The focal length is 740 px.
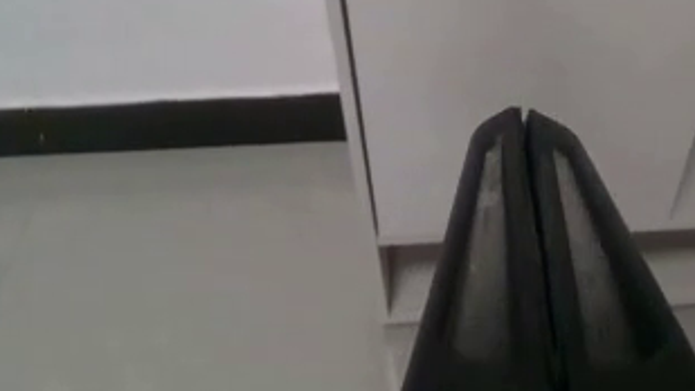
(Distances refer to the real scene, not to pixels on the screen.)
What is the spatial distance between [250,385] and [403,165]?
302 millimetres

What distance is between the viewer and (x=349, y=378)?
72.9cm

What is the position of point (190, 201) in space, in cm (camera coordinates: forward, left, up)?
(86.8, 17.6, -0.5)

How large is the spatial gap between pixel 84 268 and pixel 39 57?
0.23 m

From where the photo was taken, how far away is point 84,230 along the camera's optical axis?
0.86 m

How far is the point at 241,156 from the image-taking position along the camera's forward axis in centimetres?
89.3

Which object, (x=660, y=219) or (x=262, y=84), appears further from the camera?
(x=262, y=84)

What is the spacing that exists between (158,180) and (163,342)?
204 millimetres

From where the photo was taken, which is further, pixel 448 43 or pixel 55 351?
pixel 55 351

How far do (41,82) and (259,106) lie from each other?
23.7 cm

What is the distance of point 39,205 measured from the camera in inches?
35.00

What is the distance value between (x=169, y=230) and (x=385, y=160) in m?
0.37

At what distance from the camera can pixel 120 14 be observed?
2.593ft

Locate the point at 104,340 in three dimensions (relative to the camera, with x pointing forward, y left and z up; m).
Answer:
(0.784, 0.240, -0.145)

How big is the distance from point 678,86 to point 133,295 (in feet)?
1.92

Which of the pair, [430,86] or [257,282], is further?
[257,282]

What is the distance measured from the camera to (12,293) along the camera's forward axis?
830mm

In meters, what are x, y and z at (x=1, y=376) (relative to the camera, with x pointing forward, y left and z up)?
(0.776, 0.334, -0.176)

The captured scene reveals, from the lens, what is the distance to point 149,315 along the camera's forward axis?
794 mm

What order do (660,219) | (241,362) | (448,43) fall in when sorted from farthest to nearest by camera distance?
(241,362) → (660,219) → (448,43)

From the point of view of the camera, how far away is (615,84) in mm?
500

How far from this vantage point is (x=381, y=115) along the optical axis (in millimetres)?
527

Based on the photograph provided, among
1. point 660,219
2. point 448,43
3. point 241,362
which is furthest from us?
point 241,362
